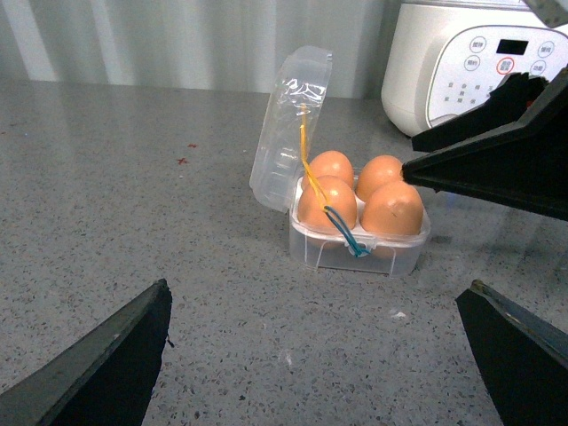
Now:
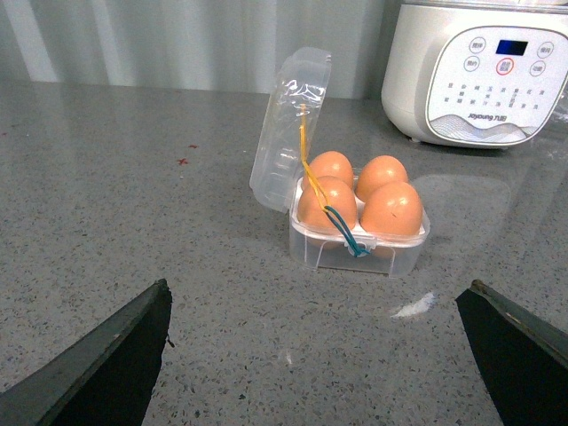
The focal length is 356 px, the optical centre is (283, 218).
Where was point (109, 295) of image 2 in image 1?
[108, 296]
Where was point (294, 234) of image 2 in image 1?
[294, 234]
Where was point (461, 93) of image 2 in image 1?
[462, 93]
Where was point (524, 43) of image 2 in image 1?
[525, 43]
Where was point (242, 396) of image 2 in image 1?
[242, 397]
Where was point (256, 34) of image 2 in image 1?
[255, 33]
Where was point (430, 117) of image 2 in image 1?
[431, 116]
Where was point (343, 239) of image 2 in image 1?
[343, 239]
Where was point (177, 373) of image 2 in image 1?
[176, 373]
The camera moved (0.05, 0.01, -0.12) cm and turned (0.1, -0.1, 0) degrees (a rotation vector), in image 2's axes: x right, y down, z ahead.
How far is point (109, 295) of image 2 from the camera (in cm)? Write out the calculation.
Same point in image 1: (108, 296)
Lens distortion: small
Without the rotation = (108, 296) rotated by (-0.1, 0.1, 0) degrees = (109, 297)
Shift in y = 297 - 295 = 2 px, too small to triangulate
Depth by eye ≈ 22.9 cm
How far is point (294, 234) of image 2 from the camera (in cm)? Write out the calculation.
Same point in image 1: (294, 234)
Lens distortion: small
Without the rotation = (294, 234) rotated by (-0.1, 0.1, 0) degrees = (295, 235)
Shift in x = 295 - 294 = 1 px, too small to triangulate
Depth by eye ≈ 25.4 cm
